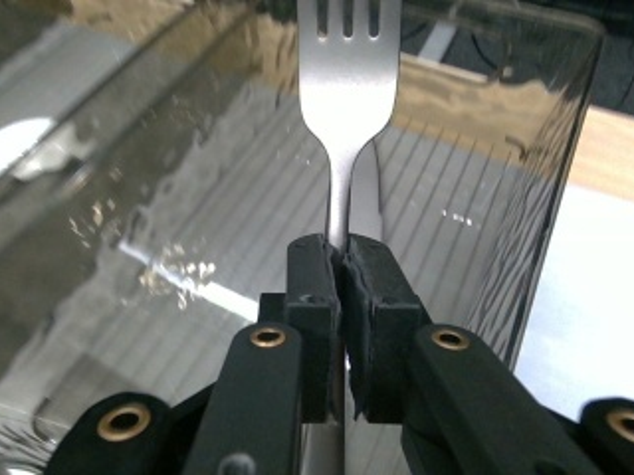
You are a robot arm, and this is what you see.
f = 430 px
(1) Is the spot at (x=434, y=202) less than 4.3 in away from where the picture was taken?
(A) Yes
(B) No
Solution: B
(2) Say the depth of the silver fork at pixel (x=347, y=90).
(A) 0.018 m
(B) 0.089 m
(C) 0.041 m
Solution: B
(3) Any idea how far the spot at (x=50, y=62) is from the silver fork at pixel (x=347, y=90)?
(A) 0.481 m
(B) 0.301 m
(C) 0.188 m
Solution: B
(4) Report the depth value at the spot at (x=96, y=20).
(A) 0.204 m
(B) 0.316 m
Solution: B
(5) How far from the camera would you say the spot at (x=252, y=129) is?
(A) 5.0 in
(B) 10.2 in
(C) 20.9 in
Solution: B
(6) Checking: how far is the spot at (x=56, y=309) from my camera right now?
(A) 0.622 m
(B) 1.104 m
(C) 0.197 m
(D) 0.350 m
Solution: C
